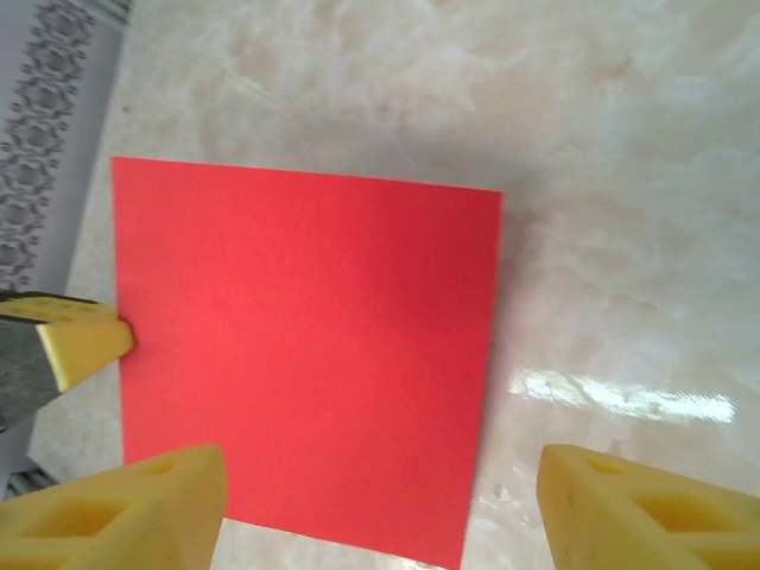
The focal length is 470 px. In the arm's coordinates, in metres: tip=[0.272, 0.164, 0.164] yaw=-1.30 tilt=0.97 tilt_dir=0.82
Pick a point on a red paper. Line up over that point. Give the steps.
Red paper: pixel (306, 311)
Where the gripper would land: (584, 455)
Offset right in the picture ≈ -0.094 m
Offset up in the picture ≈ 0.066 m
Picture right, in the arm's axes = (cos(yaw), sin(yaw)) = (cos(-1.30), sin(-1.30)) = (0.267, -0.964)
Picture up, in the arm's axes = (-sin(yaw), cos(yaw)) = (0.964, 0.267)
Move = offset right · picture right + offset up · picture up = -0.094 · (0.267, -0.964) + 0.066 · (0.964, 0.267) = (0.039, 0.108) m
Target = tip + move = (0.272, 0.164) + (0.039, 0.108) = (0.311, 0.272) m
Distance to move = √(0.039² + 0.108²) = 0.115 m
Lined up before the move (within 0.02 m)? 0.115 ≥ 0.02, so no
